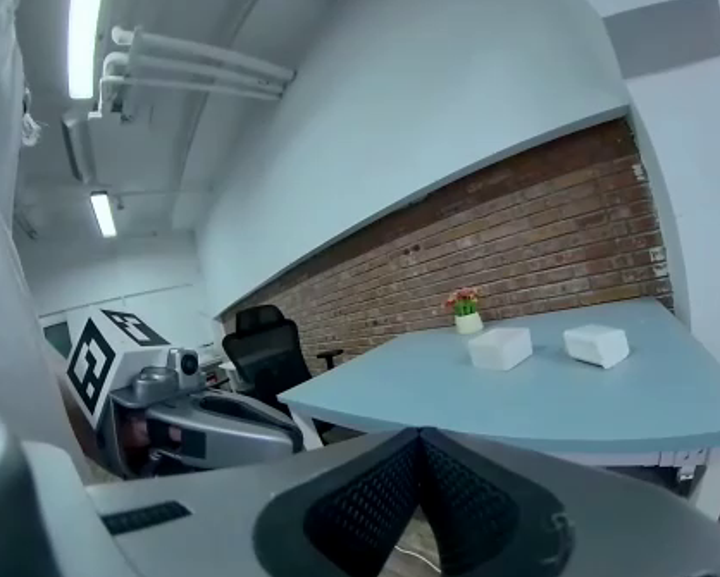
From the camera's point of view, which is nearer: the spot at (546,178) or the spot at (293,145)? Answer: spot at (546,178)
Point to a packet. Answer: (596,345)
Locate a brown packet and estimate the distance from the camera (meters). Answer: not in frame
